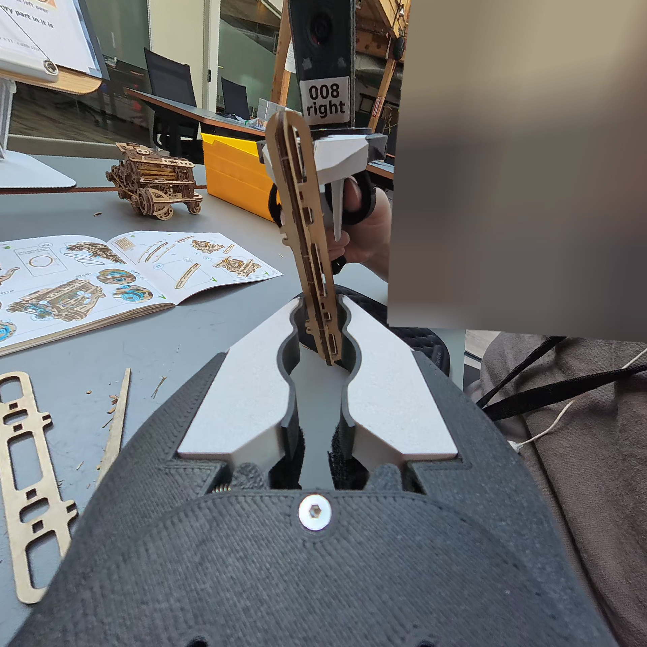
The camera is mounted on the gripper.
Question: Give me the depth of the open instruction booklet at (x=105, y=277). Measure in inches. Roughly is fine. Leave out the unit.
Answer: 10

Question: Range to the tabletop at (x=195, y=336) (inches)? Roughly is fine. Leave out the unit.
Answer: 9

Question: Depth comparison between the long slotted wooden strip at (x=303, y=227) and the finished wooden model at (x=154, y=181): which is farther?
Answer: finished wooden model

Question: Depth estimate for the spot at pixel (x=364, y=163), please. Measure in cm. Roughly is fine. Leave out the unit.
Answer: 16

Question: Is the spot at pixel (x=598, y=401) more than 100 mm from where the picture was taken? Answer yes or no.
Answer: yes

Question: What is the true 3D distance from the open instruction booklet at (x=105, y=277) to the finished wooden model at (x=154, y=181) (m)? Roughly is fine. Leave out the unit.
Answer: 0.18

